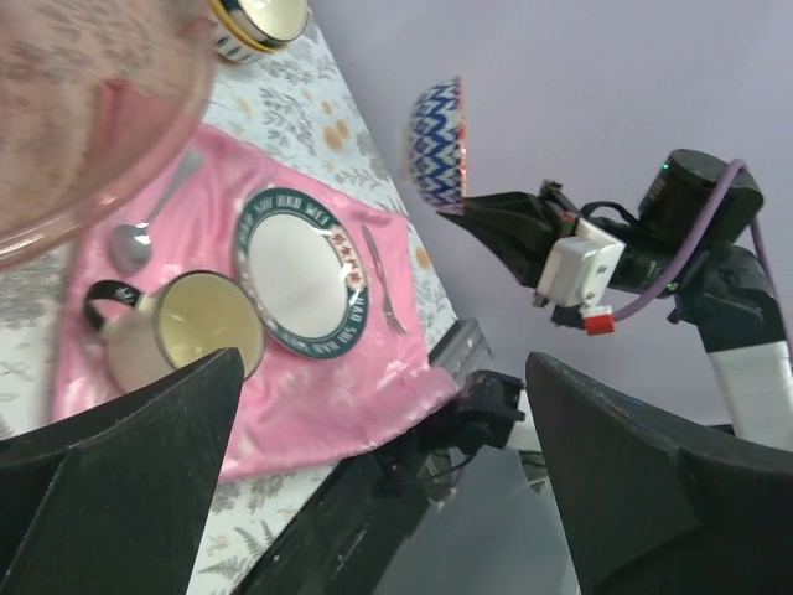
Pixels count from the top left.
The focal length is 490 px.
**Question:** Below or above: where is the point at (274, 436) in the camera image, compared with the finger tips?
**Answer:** The point at (274, 436) appears below the finger tips in the camera image.

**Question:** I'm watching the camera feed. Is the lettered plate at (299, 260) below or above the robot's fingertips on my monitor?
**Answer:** The lettered plate at (299, 260) appears above the robot's fingertips in the picture.

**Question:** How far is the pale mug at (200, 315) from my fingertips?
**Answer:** The fingertips are 25.0 cm from the pale mug at (200, 315).

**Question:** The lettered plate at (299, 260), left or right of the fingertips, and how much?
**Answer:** Close to 10.1 cm to the left.

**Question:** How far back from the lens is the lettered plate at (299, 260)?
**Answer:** Roughly 55.7 cm.

